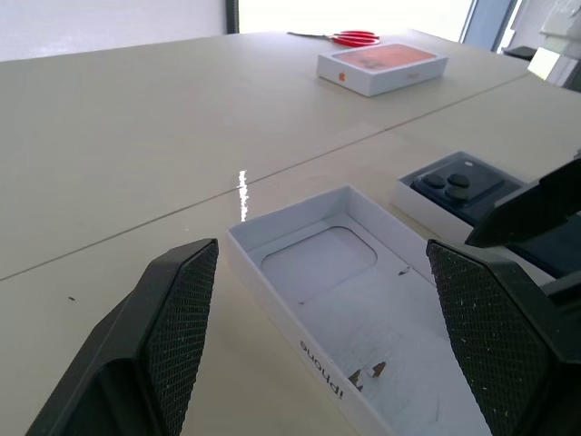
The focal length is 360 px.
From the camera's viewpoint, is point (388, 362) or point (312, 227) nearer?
point (388, 362)

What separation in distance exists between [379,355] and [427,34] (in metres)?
0.765

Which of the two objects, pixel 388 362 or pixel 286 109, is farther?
pixel 286 109

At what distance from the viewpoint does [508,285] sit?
0.069m

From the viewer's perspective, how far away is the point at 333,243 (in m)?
0.234

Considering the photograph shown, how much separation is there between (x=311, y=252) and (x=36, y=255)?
0.164 meters

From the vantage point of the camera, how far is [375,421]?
0.436ft

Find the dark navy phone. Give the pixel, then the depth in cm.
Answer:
[454, 187], 25.1 cm

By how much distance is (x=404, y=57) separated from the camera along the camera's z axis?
487 millimetres

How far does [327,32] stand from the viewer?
2.165 feet

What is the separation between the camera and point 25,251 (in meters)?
0.210

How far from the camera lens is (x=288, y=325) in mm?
171

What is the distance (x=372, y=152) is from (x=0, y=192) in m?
0.294

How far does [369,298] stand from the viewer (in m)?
0.201

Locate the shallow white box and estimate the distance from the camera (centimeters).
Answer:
[408, 194], 25.6 centimeters

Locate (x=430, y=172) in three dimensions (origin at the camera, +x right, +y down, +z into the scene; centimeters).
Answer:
(10.5, -3.5, 26.9)

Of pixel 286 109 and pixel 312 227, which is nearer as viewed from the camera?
pixel 312 227

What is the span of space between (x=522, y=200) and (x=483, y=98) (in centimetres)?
33.4

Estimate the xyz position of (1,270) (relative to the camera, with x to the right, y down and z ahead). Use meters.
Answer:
(-0.162, 0.029, 0.199)
